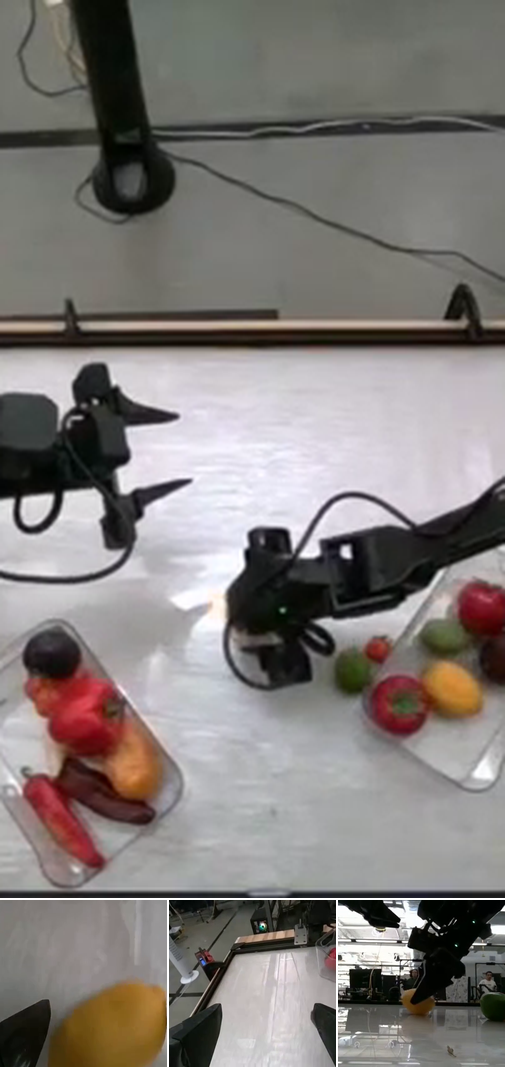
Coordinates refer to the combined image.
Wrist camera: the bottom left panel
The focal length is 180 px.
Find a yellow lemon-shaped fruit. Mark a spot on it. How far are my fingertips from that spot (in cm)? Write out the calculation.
Where the fingertips would meet: pixel (111, 1008), depth ≈ 10.9 cm
Yellow lemon-shaped fruit: pixel (107, 1026), depth ≈ 10.6 cm
Ahead = object depth - fingertip depth = 10.6 - 10.9 = -0.3 cm
Right of the fingertips ≈ -0.3 cm
Down from the fingertips ≈ 1.0 cm
Straight-line distance = sqrt(ahead^2 + right^2 + down^2) = sqrt((-0.3)^2 + (-0.3)^2 + 1.0^2) = 1.1 cm
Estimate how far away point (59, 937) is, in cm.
13.9
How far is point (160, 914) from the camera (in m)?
0.16
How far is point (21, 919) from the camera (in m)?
0.14
